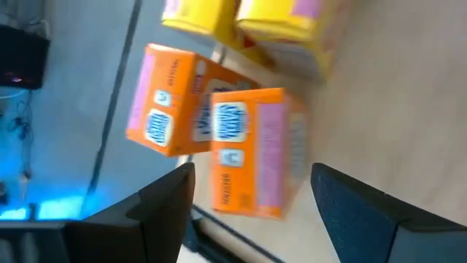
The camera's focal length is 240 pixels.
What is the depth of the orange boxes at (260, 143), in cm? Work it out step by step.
Real size ≈ 6.2 cm
Edge pixels: (260, 89), (260, 215)
Size in the image = 215 - 89 = 126 px
Depth = focal length · real size / size in the image = 240 · 6.2 / 126 = 11.8 cm
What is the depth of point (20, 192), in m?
2.296
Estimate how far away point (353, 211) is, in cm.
7.6
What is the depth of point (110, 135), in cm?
168.9
